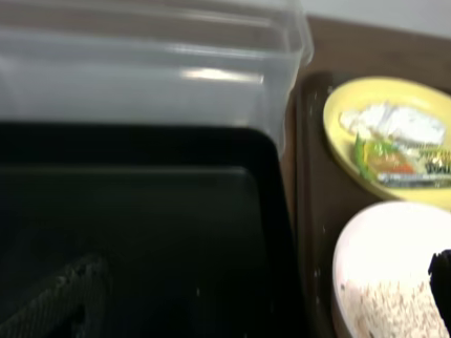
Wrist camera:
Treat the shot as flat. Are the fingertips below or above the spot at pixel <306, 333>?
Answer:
above
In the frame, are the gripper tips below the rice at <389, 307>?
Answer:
no
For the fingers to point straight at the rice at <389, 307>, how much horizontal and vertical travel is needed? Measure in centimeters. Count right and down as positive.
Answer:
(7.9, 11.6)
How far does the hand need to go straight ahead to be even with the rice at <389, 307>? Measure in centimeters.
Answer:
8.2
